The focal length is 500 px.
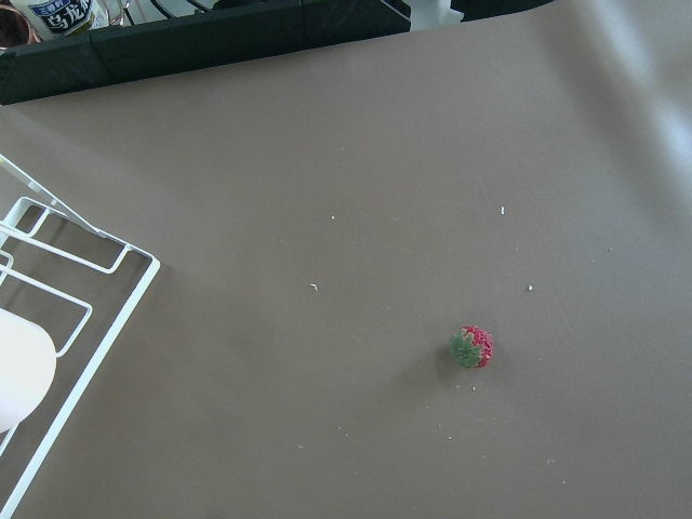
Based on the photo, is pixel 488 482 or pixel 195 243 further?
pixel 195 243

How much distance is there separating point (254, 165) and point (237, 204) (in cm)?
4.0

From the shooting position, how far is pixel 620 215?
1.434 ft

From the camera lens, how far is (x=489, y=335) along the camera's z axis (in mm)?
382

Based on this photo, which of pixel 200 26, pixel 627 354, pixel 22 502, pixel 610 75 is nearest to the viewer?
pixel 22 502

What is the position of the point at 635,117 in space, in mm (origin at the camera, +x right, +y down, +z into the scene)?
(270, -136, 469)

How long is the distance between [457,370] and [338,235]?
0.480ft

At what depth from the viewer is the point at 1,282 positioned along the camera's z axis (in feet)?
1.321

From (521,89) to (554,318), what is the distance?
0.221 m

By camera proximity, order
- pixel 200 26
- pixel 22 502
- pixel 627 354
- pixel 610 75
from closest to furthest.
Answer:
pixel 22 502
pixel 627 354
pixel 200 26
pixel 610 75

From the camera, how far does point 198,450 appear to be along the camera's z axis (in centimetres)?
37.1

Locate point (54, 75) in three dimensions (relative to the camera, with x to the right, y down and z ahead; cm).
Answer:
(-26.1, -16.8, 44.8)

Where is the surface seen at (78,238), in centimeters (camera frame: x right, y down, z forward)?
(-22.4, -2.0, 42.0)

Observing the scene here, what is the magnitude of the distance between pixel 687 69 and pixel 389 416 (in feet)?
1.445

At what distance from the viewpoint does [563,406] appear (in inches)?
15.20

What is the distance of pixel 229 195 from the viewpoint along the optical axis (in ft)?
1.432

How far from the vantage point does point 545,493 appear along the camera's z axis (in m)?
0.366

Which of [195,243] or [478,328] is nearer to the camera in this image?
[478,328]

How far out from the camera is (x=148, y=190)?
17.17 inches

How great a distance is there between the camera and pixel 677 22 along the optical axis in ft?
1.659

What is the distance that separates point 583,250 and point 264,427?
0.299 meters

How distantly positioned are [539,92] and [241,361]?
0.365 metres

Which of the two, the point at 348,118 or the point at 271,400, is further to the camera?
the point at 348,118
